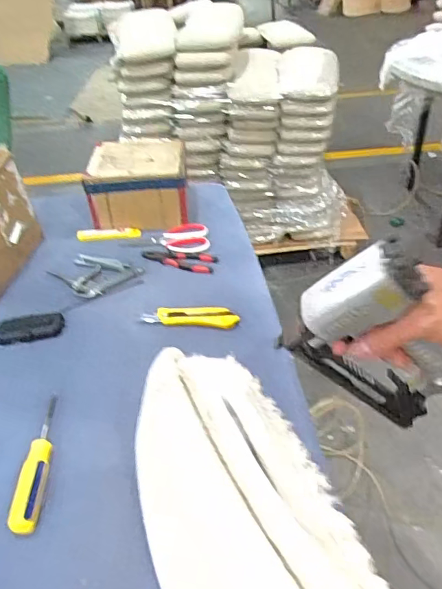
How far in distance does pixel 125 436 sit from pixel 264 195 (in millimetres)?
1543

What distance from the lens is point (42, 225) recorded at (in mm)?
1064

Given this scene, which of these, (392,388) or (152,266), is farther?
(152,266)

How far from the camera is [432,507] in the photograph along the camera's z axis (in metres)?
1.298

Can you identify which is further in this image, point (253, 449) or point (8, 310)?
point (8, 310)

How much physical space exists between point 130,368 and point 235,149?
1342 millimetres

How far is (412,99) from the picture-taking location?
2034 mm

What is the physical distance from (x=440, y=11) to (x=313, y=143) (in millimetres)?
966

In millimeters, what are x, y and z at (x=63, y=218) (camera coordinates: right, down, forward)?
(-372, -179, 1105)

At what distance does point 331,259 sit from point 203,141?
0.856m

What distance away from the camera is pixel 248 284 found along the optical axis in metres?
0.921

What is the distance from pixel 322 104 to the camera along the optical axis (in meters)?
1.775

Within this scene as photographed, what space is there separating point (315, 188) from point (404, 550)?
1.396 metres

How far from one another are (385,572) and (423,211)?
190.4cm

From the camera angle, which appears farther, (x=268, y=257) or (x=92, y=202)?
(x=268, y=257)

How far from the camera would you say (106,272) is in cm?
93.0

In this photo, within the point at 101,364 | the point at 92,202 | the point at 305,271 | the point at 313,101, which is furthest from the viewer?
the point at 305,271

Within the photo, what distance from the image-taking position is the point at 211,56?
168.5 cm

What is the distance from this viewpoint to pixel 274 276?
7.226ft

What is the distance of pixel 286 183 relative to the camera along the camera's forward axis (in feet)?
6.523

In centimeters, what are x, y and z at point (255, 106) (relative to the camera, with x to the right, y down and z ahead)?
(13.2, -71.6, 177.7)

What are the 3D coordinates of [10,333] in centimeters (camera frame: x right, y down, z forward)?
(-35.8, 6.7, 79.5)

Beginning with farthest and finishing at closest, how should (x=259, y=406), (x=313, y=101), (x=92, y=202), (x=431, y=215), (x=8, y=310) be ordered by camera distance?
(x=431, y=215) > (x=313, y=101) > (x=92, y=202) > (x=8, y=310) > (x=259, y=406)
